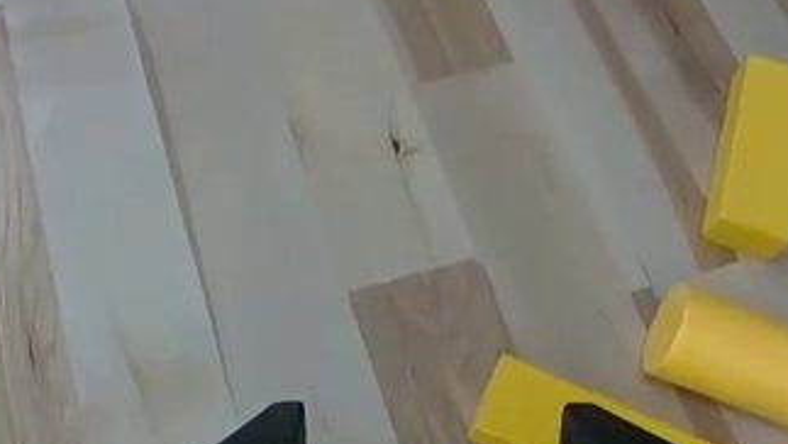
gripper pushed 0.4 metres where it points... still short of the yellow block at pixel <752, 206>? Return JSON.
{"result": false}
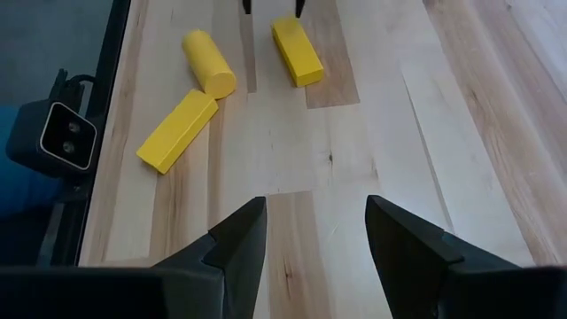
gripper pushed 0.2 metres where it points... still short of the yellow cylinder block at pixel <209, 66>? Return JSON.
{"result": false}
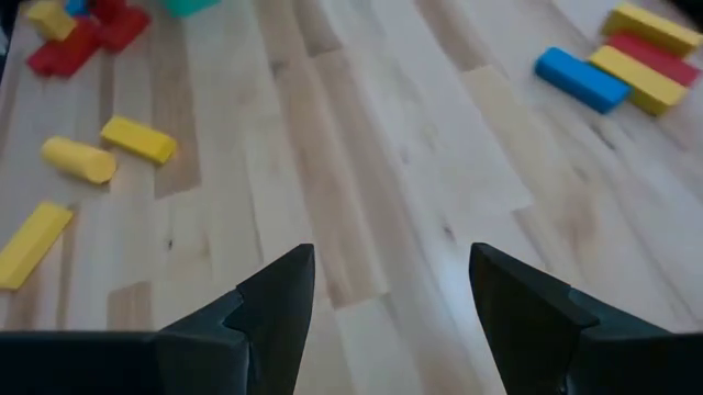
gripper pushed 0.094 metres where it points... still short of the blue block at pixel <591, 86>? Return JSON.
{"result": true}
